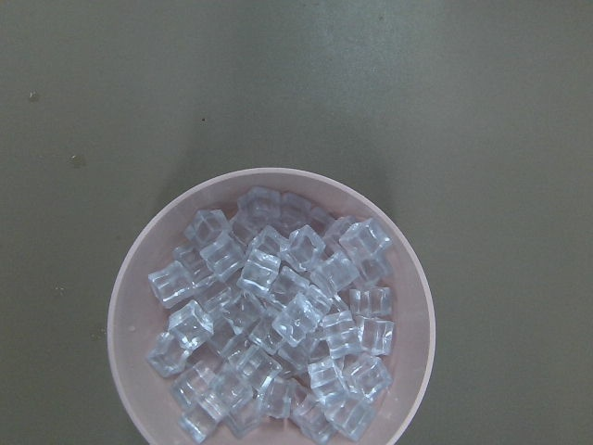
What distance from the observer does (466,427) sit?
1.138 feet

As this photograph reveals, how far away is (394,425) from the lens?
10.29 inches

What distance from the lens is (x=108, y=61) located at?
0.365 metres

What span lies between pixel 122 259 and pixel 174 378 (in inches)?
4.61

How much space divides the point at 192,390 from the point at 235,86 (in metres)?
0.241

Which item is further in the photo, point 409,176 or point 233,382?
point 409,176

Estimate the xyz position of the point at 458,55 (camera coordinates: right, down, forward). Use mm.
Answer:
(134, -139, 359)

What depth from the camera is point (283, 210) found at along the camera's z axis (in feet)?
0.987

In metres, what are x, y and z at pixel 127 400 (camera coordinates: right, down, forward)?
(-0.102, 0.108, 0.256)

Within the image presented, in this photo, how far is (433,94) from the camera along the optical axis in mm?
358

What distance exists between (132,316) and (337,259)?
0.140 meters

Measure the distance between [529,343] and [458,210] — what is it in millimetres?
122

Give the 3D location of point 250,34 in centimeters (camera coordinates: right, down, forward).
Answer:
(-4.0, -15.8, 36.3)

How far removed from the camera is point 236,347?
298 mm

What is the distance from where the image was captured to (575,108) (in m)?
0.355

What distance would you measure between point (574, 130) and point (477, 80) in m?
0.090

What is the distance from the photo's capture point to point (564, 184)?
35.2cm

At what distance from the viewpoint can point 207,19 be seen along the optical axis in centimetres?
36.5

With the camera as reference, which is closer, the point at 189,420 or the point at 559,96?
the point at 189,420

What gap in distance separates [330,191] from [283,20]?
0.586 ft

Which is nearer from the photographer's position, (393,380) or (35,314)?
(393,380)
